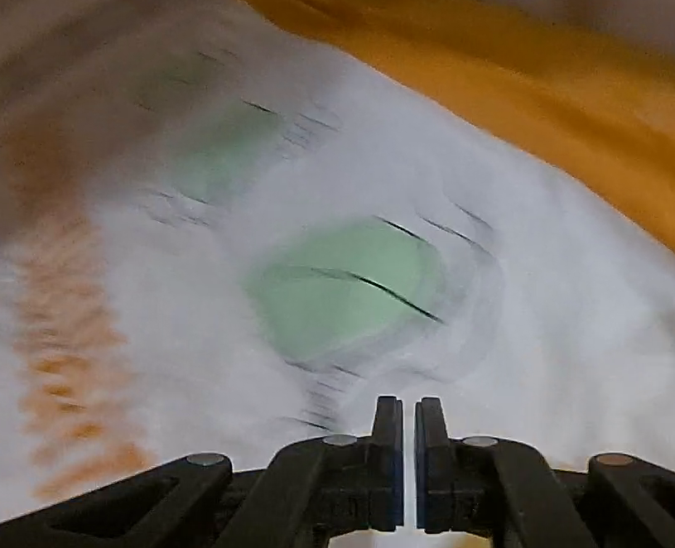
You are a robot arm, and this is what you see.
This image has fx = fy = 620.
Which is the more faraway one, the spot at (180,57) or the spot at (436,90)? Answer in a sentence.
Looking at the spot at (180,57) and the spot at (436,90), the one further back is the spot at (180,57).
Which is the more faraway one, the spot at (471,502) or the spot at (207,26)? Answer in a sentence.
Looking at the spot at (471,502) and the spot at (207,26), the one further back is the spot at (207,26).
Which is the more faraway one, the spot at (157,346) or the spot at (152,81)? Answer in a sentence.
Looking at the spot at (157,346) and the spot at (152,81), the one further back is the spot at (152,81).
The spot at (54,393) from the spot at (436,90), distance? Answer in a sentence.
The real-world distance between the spot at (54,393) and the spot at (436,90) is approximately 37.5 centimeters.
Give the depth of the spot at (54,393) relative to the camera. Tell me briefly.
The spot at (54,393) is at a depth of 42.0 centimeters.
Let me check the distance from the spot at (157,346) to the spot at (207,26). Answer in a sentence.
As the crow flies, the spot at (157,346) to the spot at (207,26) is 55.4 centimeters.
